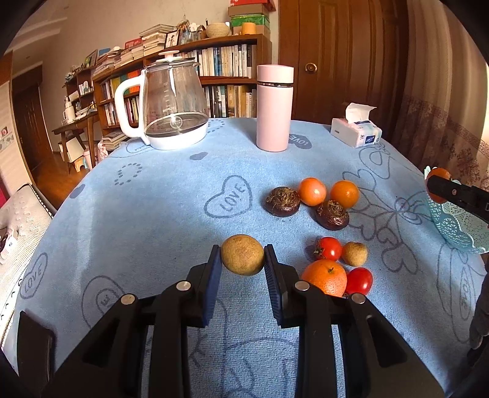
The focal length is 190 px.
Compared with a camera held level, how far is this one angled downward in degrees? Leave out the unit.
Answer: 41
